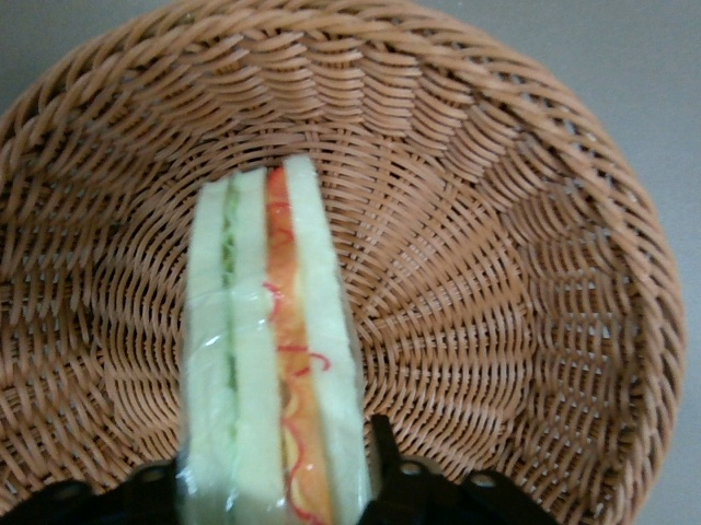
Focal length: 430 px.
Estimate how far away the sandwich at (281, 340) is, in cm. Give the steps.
Actual size ≈ 5.7 cm
Edges: (184, 340), (355, 340)
Size in pixels = 355 - 184 = 171 px
Distance = focal length × actual size / size in pixels = 430 × 5.7 / 171 = 14.3 cm
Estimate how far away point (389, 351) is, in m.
0.21
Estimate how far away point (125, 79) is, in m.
0.15
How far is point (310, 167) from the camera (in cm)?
17.0
